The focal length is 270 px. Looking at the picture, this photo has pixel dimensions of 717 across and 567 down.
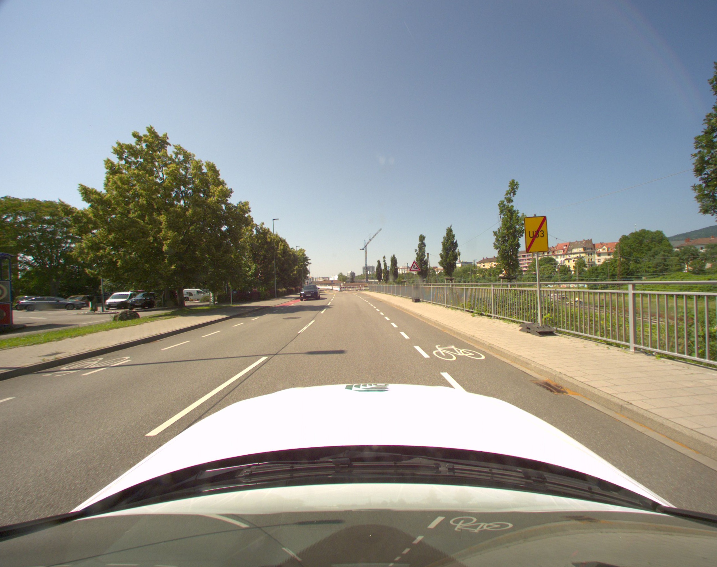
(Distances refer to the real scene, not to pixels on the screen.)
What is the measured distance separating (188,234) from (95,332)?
1033cm

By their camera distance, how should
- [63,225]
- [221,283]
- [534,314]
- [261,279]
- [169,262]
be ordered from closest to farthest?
[534,314], [169,262], [221,283], [261,279], [63,225]

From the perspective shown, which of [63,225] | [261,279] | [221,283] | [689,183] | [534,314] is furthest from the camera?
[63,225]

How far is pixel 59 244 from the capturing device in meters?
36.6

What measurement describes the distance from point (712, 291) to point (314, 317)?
11744 millimetres

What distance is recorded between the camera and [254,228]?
33774mm

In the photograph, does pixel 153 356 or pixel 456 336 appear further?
pixel 456 336

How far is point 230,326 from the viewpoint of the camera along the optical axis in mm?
11087

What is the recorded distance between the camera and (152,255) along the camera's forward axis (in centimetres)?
1551

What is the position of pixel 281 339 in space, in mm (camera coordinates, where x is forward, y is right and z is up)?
(7519, -2307, -1602)

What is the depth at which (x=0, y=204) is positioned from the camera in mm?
34298

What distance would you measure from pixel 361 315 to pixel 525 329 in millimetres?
7390

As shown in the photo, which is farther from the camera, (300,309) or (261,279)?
(261,279)

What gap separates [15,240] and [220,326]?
49.0 metres

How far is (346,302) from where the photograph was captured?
2270 centimetres

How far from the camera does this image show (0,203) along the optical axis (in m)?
34.2

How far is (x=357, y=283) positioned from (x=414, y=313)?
1983 inches

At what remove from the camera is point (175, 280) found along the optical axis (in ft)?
52.3

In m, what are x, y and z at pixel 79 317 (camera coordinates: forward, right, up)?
(19.66, -20.82, -2.60)

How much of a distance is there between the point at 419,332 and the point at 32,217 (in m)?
55.0

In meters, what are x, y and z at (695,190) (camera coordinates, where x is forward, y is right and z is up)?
(4.92, 6.09, 1.65)

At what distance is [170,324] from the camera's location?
37.3 feet

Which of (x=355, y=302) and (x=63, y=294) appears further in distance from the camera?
(x=63, y=294)
